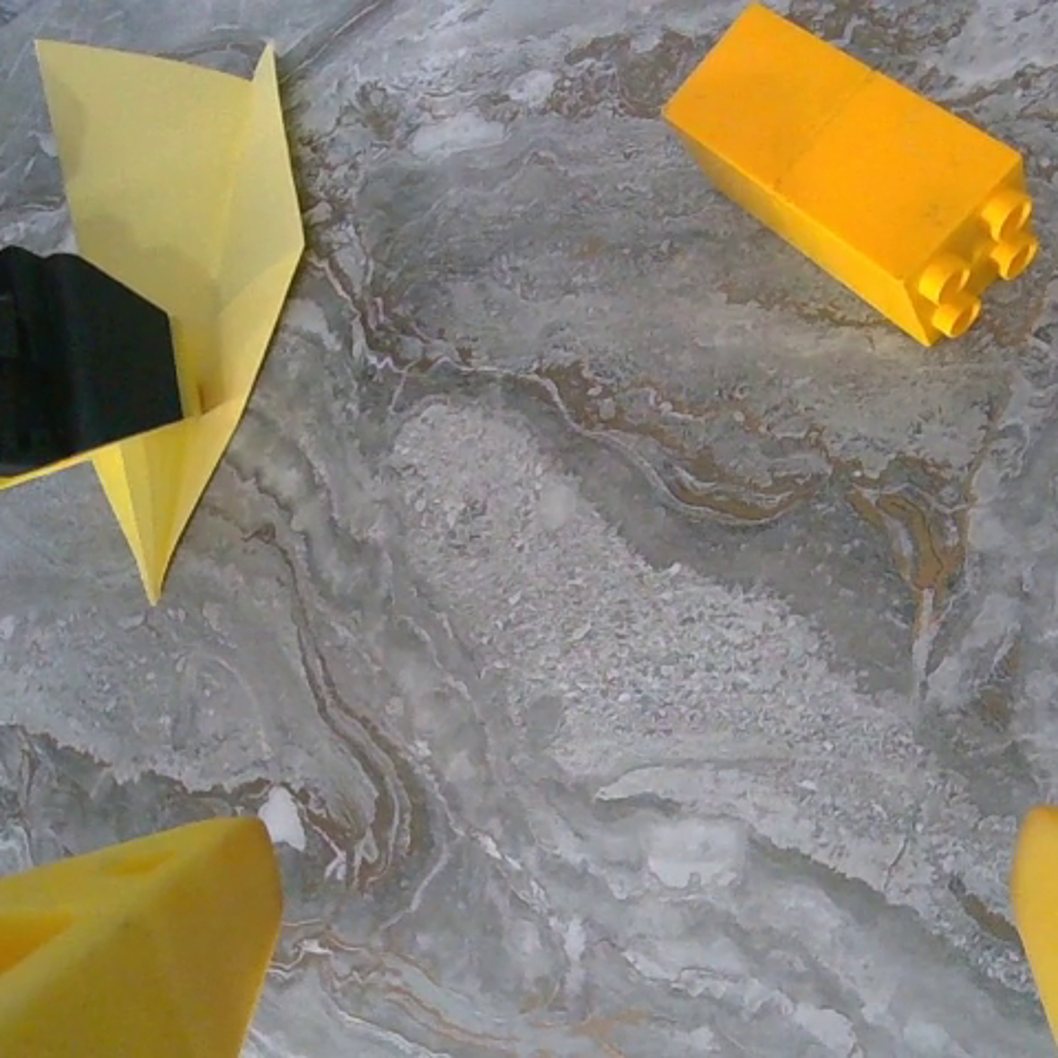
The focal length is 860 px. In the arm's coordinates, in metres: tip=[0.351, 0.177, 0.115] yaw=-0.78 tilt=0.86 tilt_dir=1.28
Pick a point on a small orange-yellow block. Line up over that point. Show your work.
Small orange-yellow block: at (854, 164)
Where the gripper would land: (877, 818)
Error right in the picture ≈ 0.016 m, ignoring height (the point only appears left of the landing spot because of the viewpoint)
Error up in the picture ≈ 0.126 m
Picture right, in the arm's axes = (cos(yaw), sin(yaw)) = (cos(-0.78), sin(-0.78)) = (0.711, -0.703)
Picture up, in the arm's axes = (-sin(yaw), cos(yaw)) = (0.703, 0.711)
Move = error right * picture right + error up * picture up = 0.016 * (0.711, -0.703) + 0.126 * (0.703, 0.711) = (0.100, 0.078) m
New position = tip + move = (0.351, 0.177) + (0.100, 0.078) = (0.451, 0.255) m
Length of the move = sqrt(0.100^2 + 0.078^2) = 0.127 m
Lined up before the move (within 0.02 m)? 0.127 >= 0.02, so no
